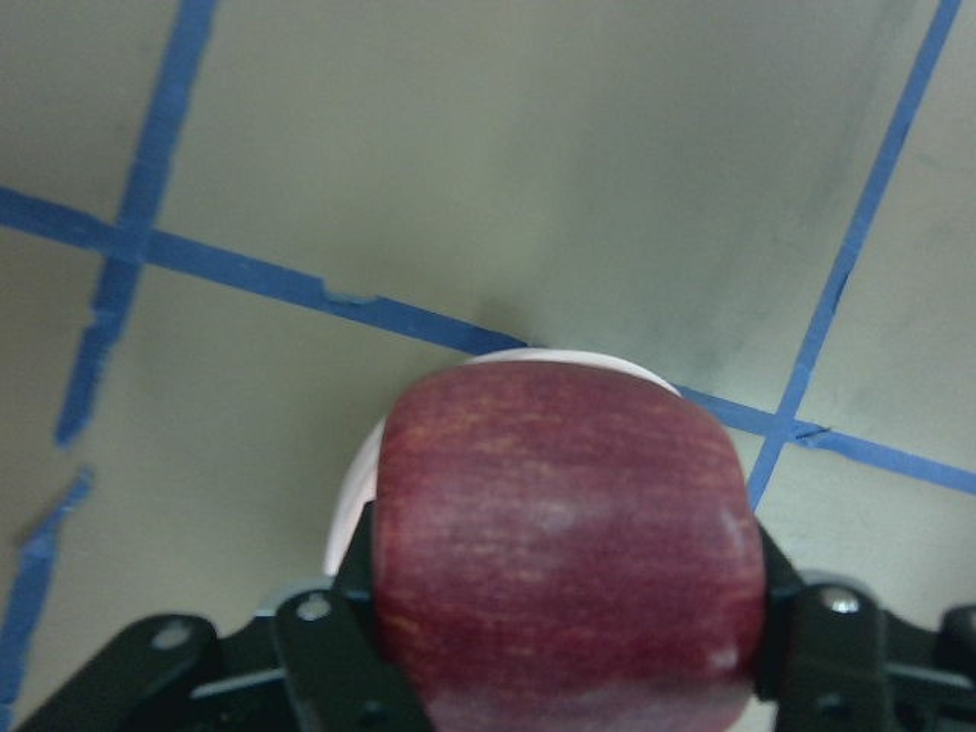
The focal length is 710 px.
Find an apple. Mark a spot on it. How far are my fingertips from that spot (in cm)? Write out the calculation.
Where the fingertips would meet: pixel (551, 536), depth ≈ 15.9 cm
Apple: pixel (569, 532), depth ≈ 11.4 cm
Forward = object depth - fingertip depth = 11.4 - 15.9 = -4.5 cm
Right of the fingertips ≈ 0.0 cm
Down from the fingertips ≈ -1.1 cm
Distance = √(forward² + right² + down²) = √((-4.5)² + 0.0² + (-1.1)²) = 4.6 cm
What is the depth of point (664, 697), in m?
0.115
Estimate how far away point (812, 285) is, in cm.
27.8
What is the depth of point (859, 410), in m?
0.302
